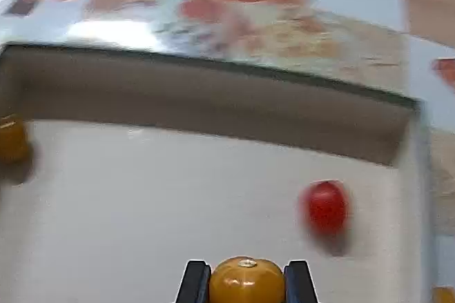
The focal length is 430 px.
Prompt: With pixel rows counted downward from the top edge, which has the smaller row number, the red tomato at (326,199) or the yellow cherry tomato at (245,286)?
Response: the red tomato

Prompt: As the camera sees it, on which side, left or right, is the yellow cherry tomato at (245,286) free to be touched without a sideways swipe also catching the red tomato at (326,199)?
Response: left

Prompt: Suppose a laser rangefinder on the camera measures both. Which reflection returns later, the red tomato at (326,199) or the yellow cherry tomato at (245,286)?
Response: the red tomato

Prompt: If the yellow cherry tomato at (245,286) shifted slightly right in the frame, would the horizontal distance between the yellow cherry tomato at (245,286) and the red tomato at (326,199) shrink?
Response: yes

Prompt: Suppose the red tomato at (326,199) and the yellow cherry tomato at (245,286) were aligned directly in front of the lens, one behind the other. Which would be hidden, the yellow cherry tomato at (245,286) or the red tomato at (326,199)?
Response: the red tomato

